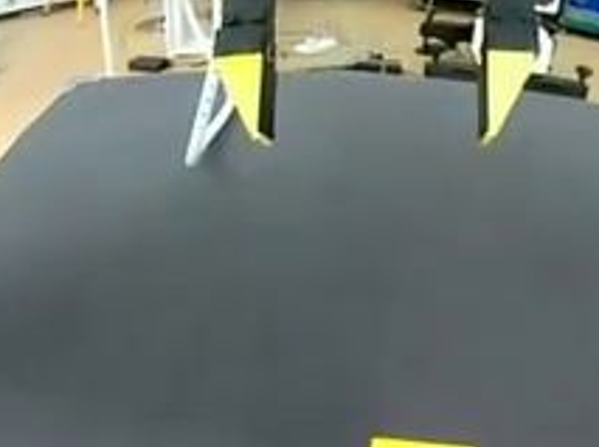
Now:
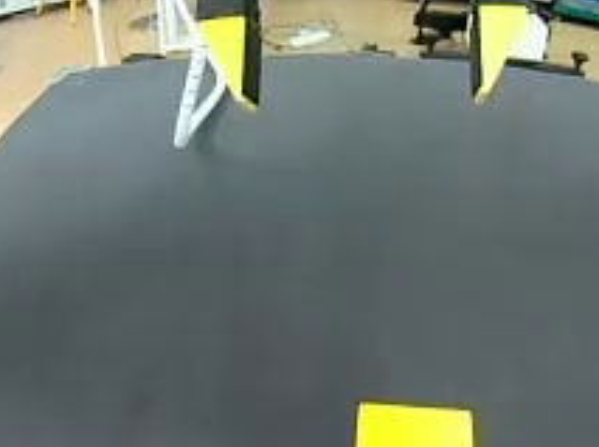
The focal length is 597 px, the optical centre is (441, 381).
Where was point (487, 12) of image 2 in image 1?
[496, 55]
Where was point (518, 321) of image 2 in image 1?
[517, 344]
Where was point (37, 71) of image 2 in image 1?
[46, 73]
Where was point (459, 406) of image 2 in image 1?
[459, 426]
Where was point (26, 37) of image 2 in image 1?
[33, 35]
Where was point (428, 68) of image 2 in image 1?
[435, 88]
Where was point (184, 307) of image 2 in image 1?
[194, 323]
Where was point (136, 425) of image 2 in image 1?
[147, 438]
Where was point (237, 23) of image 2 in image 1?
[254, 60]
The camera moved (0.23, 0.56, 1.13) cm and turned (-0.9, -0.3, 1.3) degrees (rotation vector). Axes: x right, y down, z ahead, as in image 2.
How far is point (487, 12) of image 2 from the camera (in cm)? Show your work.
Match in image 1: (496, 55)
Lens distortion: too large to triangulate
Depth by eye ≈ 18.8 cm
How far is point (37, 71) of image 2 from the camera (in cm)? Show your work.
Match in image 1: (46, 73)
Lens distortion: too large to triangulate
Depth by eye ≈ 223.7 cm
